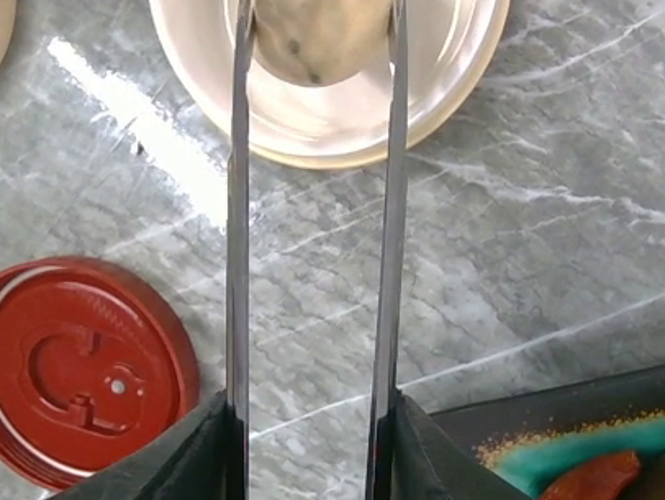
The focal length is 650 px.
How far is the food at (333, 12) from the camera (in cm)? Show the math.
Actual size: about 3.0 cm
Endpoints: (256, 12), (390, 12)
Size in the image = 390 - 256 = 134 px
Distance = focal length * actual size / size in the image = 650 * 3.0 / 134 = 14.6 cm
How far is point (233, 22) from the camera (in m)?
0.223
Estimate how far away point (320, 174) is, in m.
0.266
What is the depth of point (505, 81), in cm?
24.4
